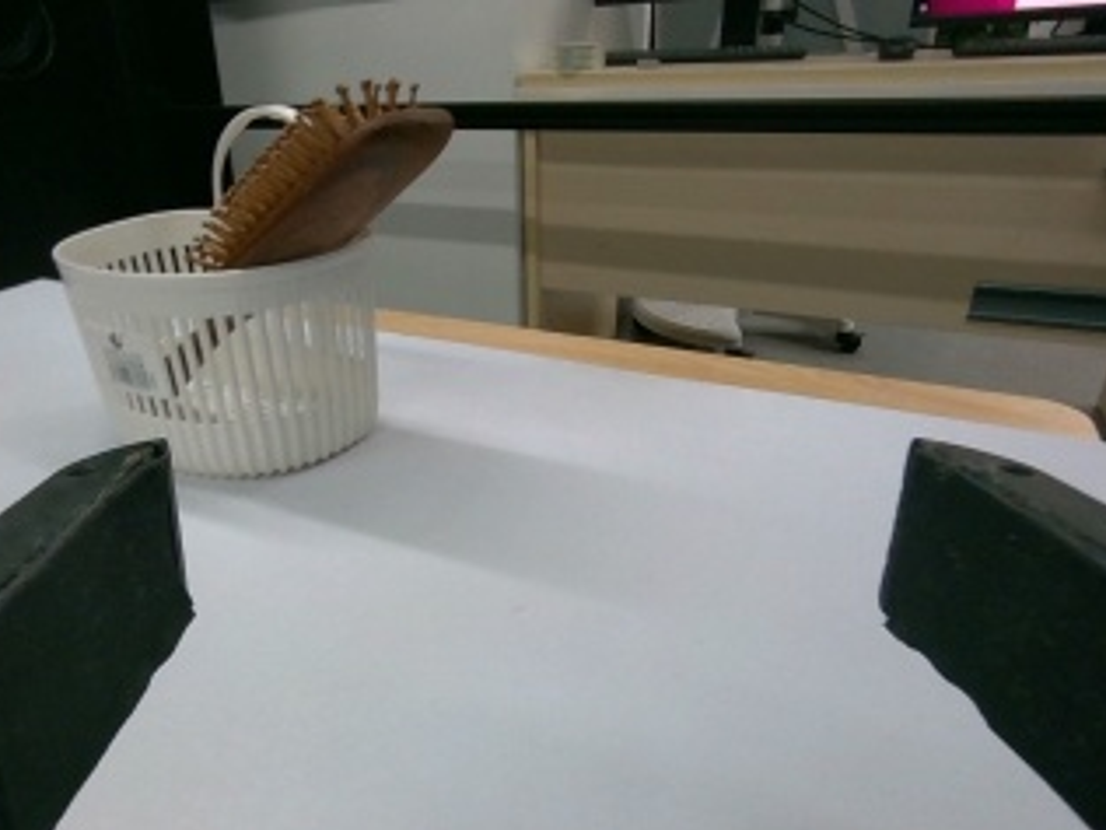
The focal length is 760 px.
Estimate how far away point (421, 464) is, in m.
0.363
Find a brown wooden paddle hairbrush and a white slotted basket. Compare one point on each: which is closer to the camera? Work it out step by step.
Brown wooden paddle hairbrush: at (355, 148), depth: about 27.2 cm
White slotted basket: at (232, 351), depth: about 32.5 cm
Compare the depths: 27.2 < 32.5
Closer to the camera: brown wooden paddle hairbrush
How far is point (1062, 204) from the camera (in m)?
1.146
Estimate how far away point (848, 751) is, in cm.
20.6
